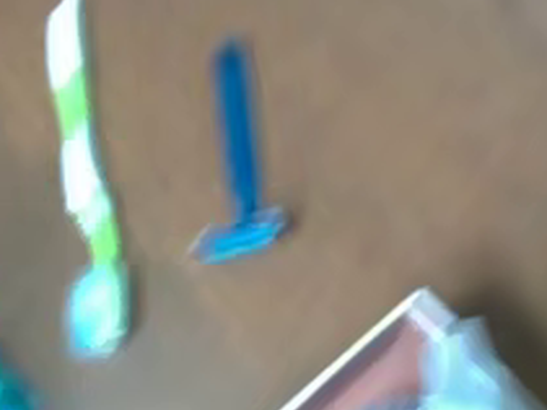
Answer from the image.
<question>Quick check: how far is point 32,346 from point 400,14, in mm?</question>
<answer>255</answer>
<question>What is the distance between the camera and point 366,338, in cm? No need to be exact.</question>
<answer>40</answer>
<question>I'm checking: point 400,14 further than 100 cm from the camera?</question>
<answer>No.</answer>
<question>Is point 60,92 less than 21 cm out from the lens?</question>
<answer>No.</answer>
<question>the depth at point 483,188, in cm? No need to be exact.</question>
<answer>42</answer>
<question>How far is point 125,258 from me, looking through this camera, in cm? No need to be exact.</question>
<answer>42</answer>
